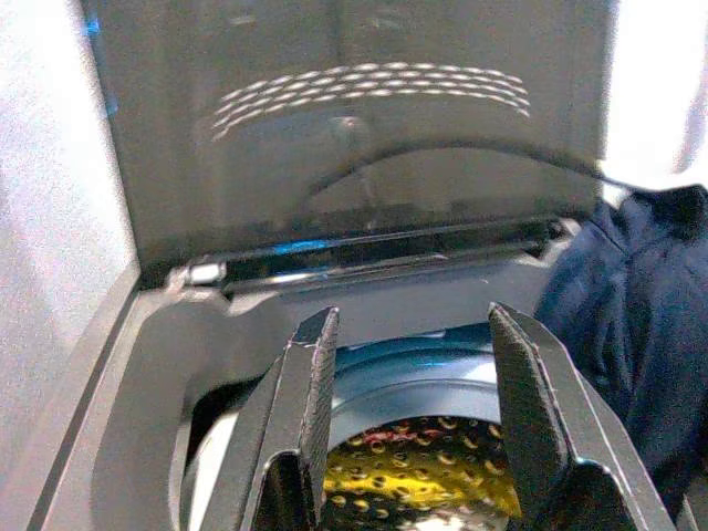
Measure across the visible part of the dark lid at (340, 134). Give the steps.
Real size ≈ 42.2 cm
Opposite edges: (114, 134), (600, 134)
Apparent size = 600 − 114 = 486 px
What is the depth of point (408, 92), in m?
0.378
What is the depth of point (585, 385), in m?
0.075
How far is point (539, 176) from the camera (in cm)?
42.8
